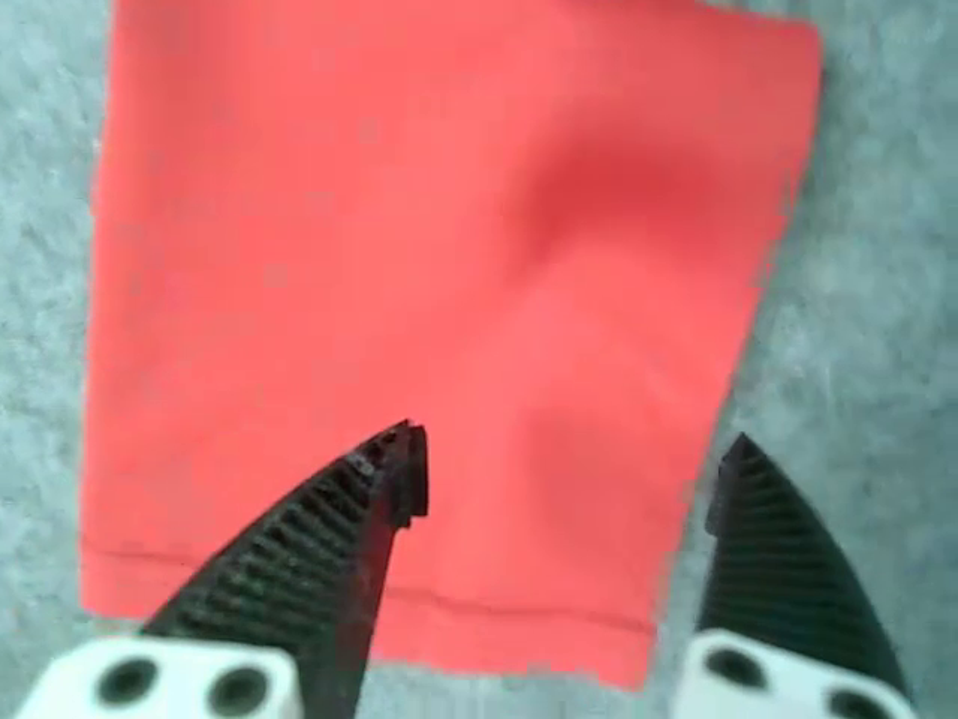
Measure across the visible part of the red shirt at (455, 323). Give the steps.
Real span ≈ 17.1 cm
Edges: (94, 289), (739, 351)
Apparent span = √((739 − 94)² + (351 − 289)²) = 648 px
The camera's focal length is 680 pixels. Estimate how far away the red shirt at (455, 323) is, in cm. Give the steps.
Depth = focal length × real span / apparent span = 680 × 17.1 / 648 = 17.9 cm
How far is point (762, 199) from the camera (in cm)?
16.0
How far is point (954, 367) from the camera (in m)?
0.173
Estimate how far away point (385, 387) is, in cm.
18.6
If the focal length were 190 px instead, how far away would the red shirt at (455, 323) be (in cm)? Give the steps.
Depth = focal length × real span / apparent span = 190 × 17.1 / 648 = 5.0 cm
